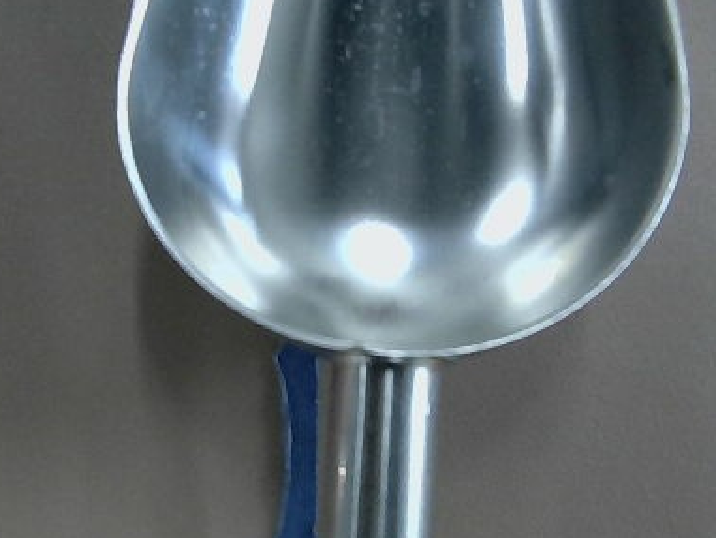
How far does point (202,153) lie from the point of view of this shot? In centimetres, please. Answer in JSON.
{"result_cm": 15.6}
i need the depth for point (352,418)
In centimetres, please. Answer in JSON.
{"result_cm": 14.4}
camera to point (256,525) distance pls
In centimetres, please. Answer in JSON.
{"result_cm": 18.7}
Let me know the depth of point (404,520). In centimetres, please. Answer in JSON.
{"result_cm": 14.6}
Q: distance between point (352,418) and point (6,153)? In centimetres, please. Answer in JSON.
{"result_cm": 10.5}
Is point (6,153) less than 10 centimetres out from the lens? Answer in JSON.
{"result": false}
